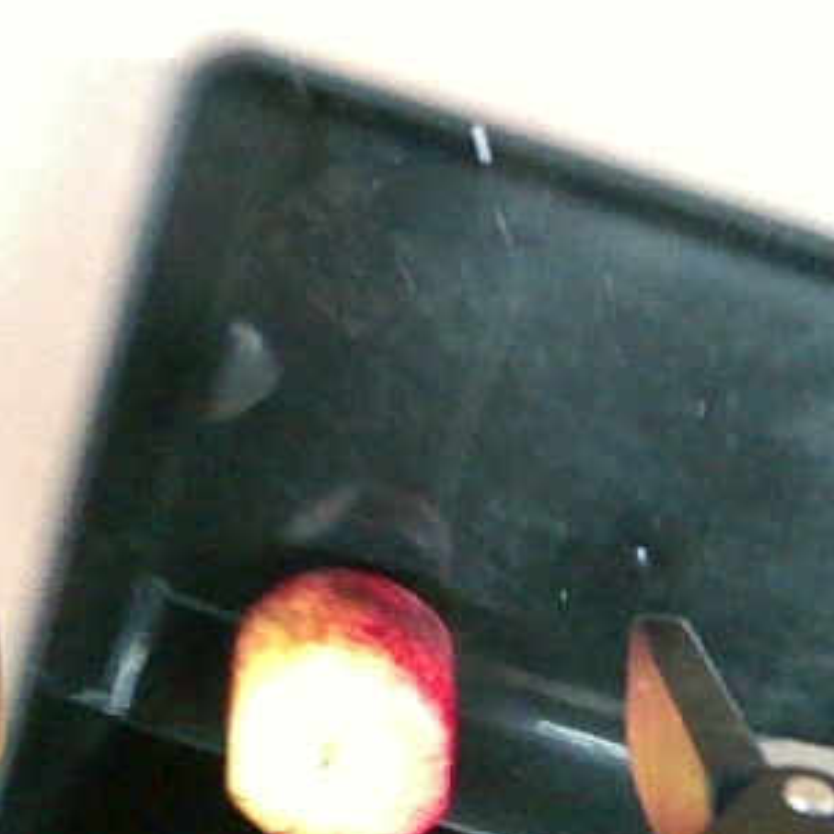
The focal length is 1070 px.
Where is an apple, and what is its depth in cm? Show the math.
Pixel: (346, 691)
Opposite edges: (230, 715), (454, 715)
Apparent size = 454 − 230 = 224 px
Actual size ≈ 6.0 cm
Distance = focal length × actual size ÷ apparent size = 1070 × 6.0 ÷ 224 = 28.7 cm
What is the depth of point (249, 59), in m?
0.27
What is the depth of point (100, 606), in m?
0.32
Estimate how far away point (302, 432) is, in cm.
33.4
